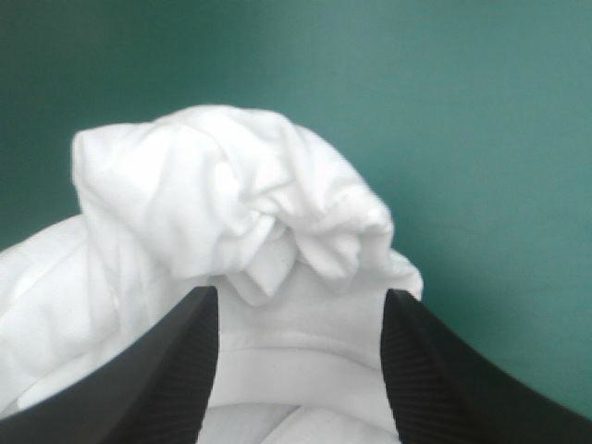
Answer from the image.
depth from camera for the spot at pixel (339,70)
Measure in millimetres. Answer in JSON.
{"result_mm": 165}

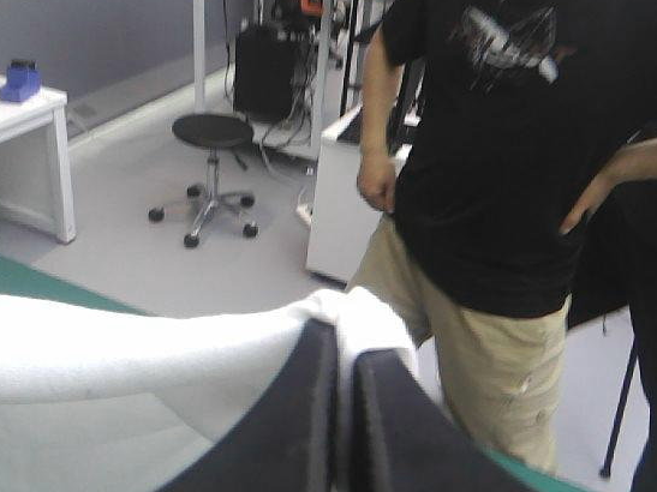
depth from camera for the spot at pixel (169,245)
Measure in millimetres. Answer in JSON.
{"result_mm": 2599}

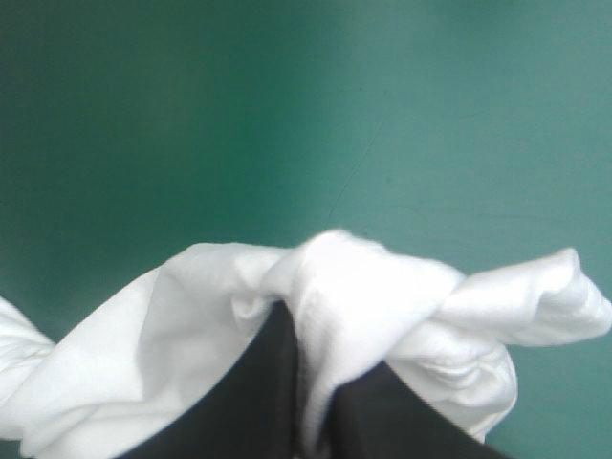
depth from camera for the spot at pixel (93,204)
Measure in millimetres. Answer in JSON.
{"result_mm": 306}

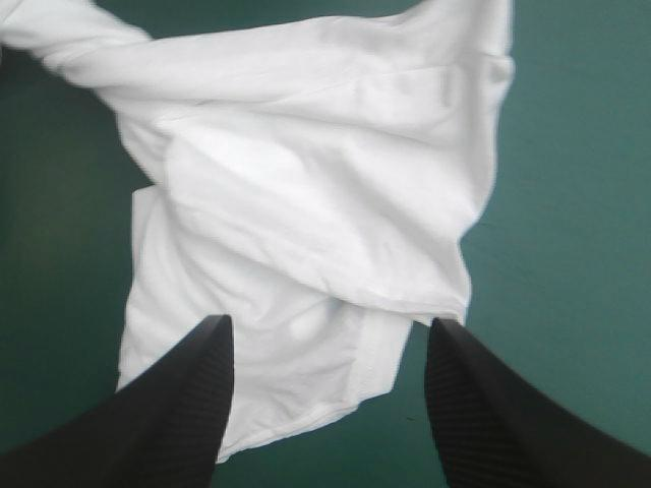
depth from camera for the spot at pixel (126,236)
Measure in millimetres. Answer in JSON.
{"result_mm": 310}

